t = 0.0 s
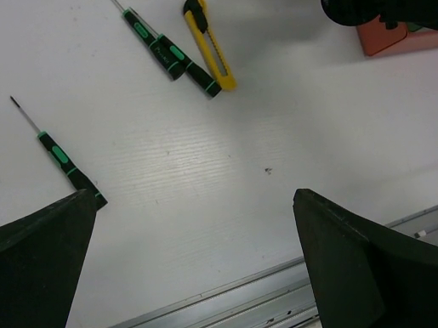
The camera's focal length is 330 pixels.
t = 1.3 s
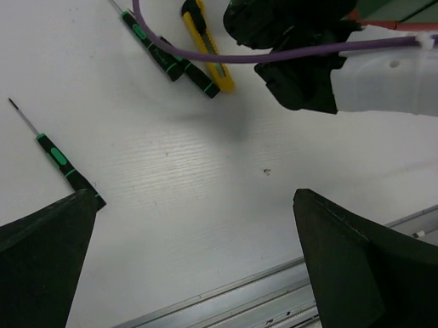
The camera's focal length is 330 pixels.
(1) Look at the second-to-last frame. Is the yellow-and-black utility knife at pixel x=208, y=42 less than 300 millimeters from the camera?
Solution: no
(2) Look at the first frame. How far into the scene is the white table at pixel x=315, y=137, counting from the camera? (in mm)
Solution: That's 456 millimeters.
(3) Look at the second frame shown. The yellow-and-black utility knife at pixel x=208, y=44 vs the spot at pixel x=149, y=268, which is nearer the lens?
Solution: The spot at pixel x=149, y=268, by the look of it.
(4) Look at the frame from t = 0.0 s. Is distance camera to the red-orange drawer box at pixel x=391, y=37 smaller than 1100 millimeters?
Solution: yes
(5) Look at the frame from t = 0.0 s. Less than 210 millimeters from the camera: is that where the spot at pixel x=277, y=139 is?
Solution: no
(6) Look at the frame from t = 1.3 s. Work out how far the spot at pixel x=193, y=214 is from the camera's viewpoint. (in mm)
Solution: Around 378 millimeters.
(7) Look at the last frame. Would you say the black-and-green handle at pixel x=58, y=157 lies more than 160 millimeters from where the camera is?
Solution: yes
